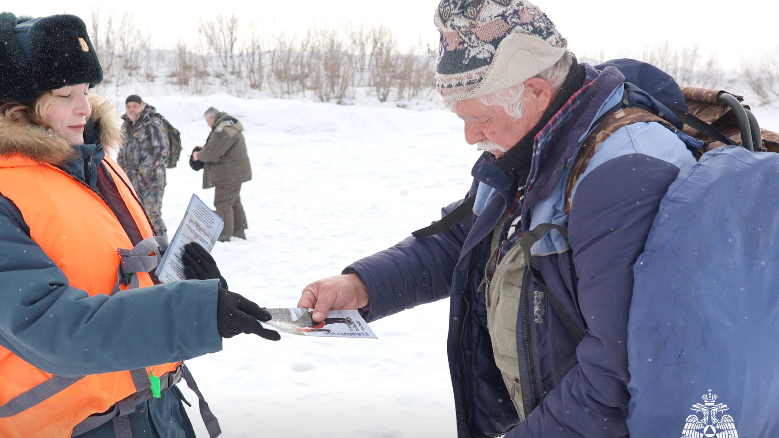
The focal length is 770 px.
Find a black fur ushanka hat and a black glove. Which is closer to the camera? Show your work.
Black fur ushanka hat: pixel (27, 57), depth ~ 162.3 cm
Black glove: pixel (242, 317), depth ~ 145.4 cm
Depths: 145.4 < 162.3
Closer: black glove
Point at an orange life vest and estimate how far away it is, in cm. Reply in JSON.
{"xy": [83, 266], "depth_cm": 155.8}
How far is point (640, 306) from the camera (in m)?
1.300
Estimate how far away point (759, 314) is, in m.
1.331
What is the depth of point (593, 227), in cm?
135.3
